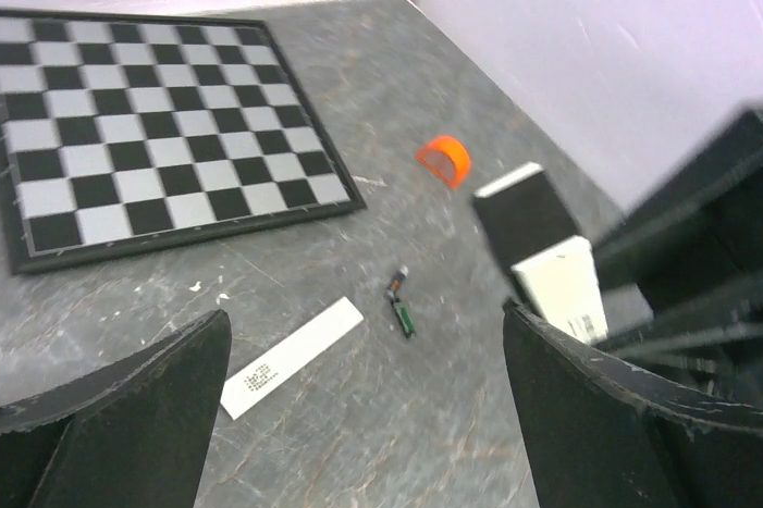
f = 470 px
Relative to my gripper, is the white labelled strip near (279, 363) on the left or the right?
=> Left
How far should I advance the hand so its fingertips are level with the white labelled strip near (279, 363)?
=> Approx. 10.6 cm
